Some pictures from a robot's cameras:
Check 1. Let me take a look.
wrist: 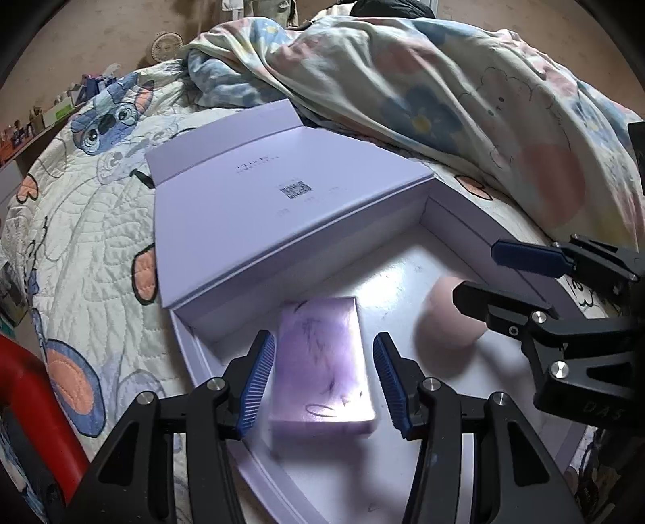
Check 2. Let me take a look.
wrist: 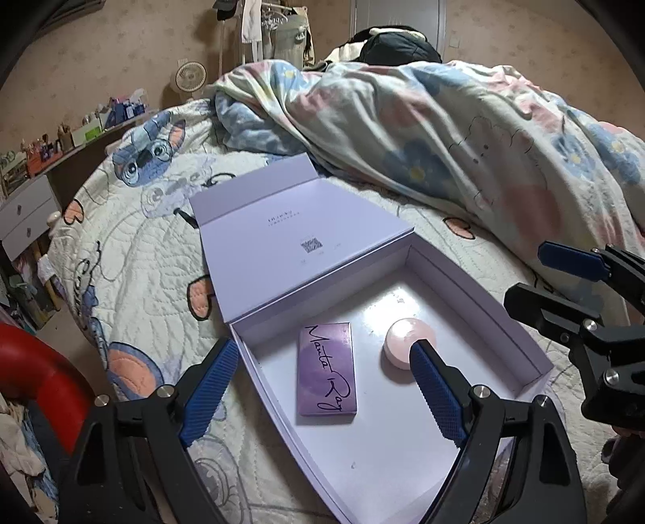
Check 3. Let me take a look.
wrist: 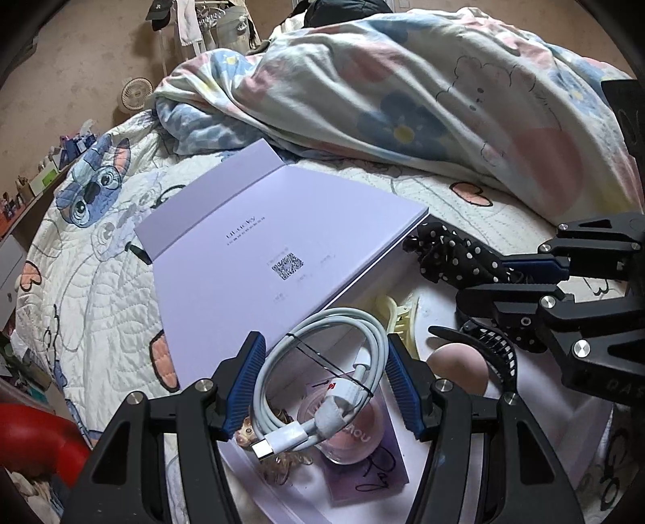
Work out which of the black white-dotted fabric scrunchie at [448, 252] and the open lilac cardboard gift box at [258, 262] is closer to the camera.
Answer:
The black white-dotted fabric scrunchie.
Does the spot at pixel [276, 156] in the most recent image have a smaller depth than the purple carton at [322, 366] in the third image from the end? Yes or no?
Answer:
No.
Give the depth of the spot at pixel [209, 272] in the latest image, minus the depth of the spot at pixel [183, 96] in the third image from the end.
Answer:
-0.236 meters.
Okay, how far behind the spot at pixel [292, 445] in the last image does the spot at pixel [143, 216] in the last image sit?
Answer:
0.234 meters.
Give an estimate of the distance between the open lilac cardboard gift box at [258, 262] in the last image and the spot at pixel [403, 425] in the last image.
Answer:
0.161 meters.
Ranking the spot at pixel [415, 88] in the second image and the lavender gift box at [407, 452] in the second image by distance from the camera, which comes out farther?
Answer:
The spot at pixel [415, 88] in the second image.
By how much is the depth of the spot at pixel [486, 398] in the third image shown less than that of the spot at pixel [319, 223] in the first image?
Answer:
0.080 meters.
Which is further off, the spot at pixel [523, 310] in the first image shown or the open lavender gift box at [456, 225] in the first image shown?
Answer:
The open lavender gift box at [456, 225] in the first image shown.
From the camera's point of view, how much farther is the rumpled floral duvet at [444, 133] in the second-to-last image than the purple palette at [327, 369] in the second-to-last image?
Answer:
0.124 meters.
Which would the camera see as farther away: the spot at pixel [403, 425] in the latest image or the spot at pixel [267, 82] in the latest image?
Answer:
The spot at pixel [267, 82] in the latest image.
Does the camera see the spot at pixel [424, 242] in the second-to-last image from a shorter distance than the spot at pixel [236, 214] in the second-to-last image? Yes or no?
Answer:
Yes.
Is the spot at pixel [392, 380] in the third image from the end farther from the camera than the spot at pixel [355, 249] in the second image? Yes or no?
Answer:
No.
